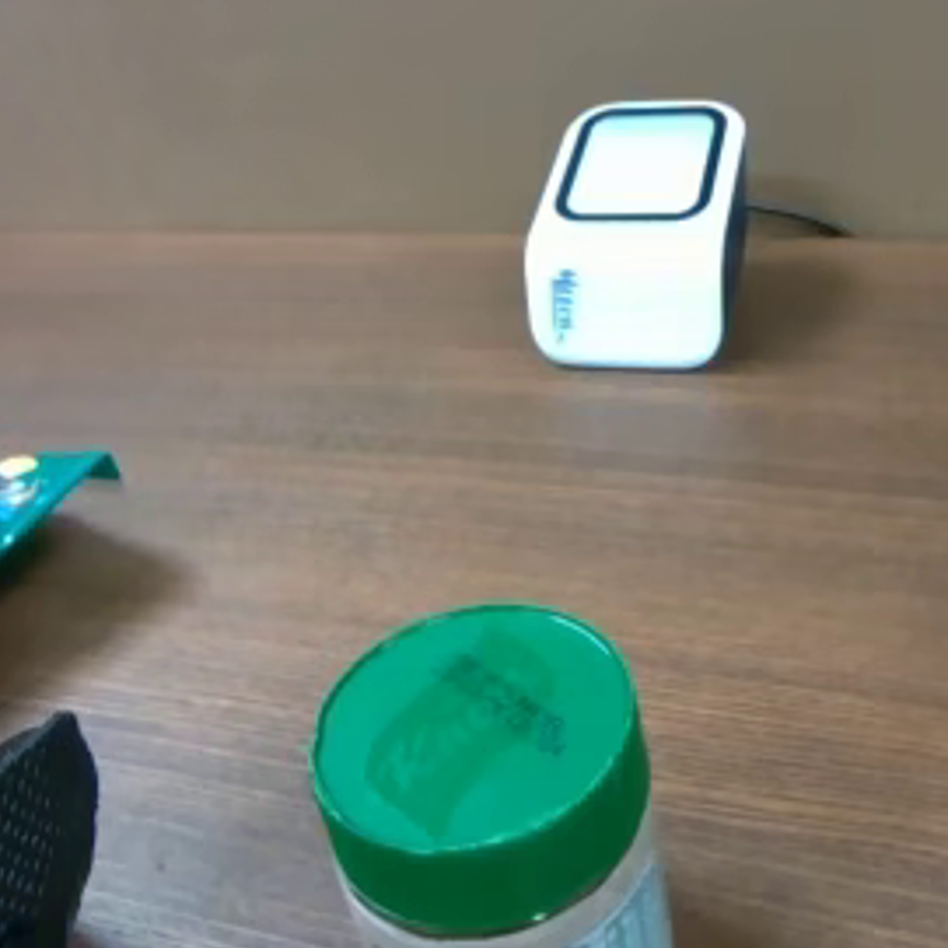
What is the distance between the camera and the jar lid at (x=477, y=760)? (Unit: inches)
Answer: 8.4 inches
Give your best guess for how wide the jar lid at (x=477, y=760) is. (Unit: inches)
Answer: 2.4 inches
